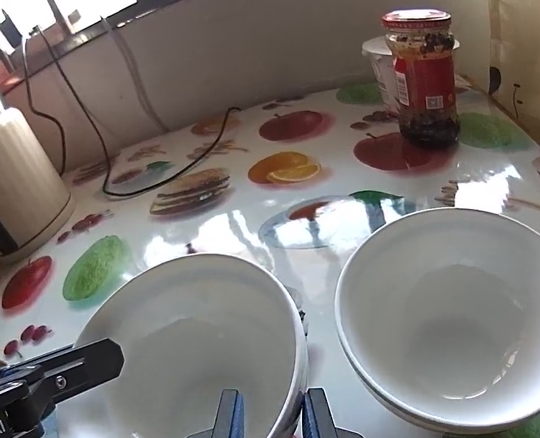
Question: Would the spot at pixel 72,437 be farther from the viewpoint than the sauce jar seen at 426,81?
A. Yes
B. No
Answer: B.

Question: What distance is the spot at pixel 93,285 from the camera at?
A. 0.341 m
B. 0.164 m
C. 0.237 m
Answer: A.

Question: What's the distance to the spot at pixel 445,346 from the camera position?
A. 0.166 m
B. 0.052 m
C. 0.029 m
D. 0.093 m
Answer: A.

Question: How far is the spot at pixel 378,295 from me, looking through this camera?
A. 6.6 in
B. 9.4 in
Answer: A.

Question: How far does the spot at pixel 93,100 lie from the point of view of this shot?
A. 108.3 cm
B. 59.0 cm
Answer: B.

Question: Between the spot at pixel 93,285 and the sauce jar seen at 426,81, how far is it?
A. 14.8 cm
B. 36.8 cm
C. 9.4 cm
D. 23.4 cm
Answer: B.

